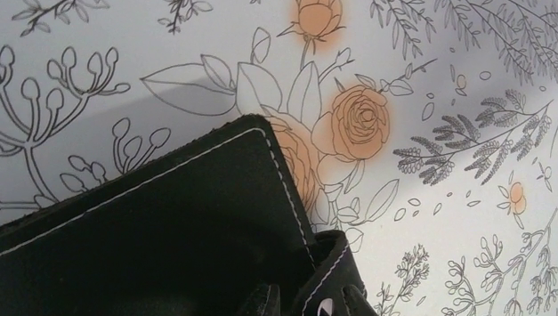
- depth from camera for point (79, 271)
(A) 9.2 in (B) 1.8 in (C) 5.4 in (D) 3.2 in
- (D)
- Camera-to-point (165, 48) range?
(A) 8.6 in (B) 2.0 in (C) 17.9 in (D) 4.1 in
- (D)
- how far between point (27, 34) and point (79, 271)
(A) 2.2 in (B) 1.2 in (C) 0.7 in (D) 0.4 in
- (A)
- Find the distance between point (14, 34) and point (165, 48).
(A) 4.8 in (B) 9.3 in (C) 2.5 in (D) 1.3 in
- (D)
